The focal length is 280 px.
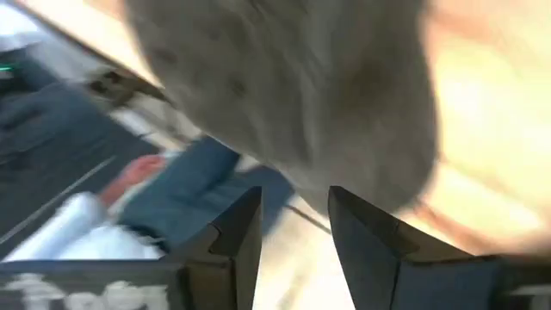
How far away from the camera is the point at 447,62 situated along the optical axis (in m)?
0.150

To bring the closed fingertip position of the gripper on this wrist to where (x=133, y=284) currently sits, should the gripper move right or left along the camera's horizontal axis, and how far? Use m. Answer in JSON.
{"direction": "left", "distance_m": 0.028}

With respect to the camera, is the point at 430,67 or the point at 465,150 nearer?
the point at 430,67

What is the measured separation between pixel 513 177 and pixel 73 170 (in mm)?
3066

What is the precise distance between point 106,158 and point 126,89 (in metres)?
2.756

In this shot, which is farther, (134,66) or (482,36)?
(134,66)

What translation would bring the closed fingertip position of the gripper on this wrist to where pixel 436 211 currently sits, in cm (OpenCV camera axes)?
(11.9, 2.7, 11.3)

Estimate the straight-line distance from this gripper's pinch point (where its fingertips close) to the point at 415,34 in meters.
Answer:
0.109

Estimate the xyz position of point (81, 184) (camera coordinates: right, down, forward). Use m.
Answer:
(-1.744, 0.267, 2.501)

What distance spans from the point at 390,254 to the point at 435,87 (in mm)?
136

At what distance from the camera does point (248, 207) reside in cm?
8.6

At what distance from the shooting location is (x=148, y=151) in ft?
9.551

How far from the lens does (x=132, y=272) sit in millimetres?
35

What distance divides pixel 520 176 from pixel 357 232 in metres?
0.154

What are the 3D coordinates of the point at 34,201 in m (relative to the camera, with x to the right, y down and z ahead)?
(-1.988, 0.380, 2.285)

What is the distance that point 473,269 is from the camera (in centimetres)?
3.8

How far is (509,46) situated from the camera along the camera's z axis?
0.431 feet

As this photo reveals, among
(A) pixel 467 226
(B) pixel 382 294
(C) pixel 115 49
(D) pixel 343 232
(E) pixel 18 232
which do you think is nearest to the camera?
(B) pixel 382 294

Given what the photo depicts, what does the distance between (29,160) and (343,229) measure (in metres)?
3.078

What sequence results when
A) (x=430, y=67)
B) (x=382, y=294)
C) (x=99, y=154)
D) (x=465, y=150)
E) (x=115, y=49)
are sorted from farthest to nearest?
(x=99, y=154) > (x=115, y=49) > (x=465, y=150) > (x=430, y=67) > (x=382, y=294)

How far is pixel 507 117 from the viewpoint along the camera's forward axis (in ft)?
0.492

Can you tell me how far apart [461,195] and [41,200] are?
2992mm

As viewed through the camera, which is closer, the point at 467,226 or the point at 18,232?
the point at 467,226

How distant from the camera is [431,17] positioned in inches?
5.46

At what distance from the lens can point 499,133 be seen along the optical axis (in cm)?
15.8

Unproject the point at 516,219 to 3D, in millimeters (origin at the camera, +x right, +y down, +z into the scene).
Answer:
(164, 43, 188)

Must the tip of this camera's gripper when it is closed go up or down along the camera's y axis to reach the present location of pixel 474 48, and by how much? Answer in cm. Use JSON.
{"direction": "up", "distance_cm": 7.2}
